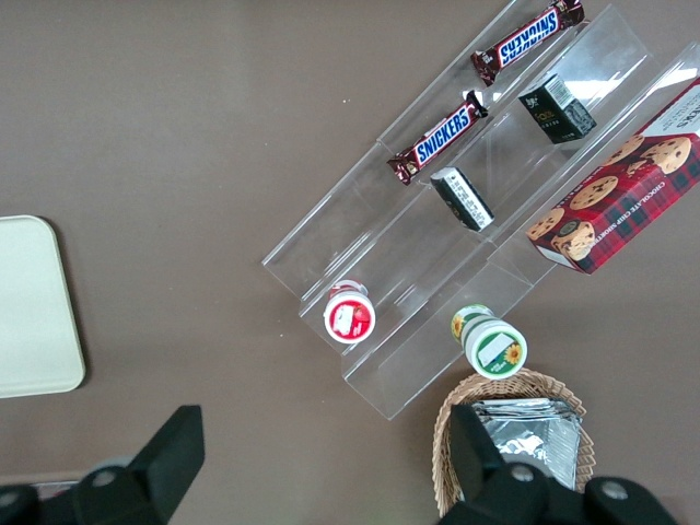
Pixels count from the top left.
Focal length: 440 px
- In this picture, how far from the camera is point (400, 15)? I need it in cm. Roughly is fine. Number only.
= 56
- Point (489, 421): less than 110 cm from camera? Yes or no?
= yes
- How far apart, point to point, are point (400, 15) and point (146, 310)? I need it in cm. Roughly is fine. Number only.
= 52
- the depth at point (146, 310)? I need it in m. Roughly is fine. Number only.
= 0.61
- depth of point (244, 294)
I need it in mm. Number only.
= 613
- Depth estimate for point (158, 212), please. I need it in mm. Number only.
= 589
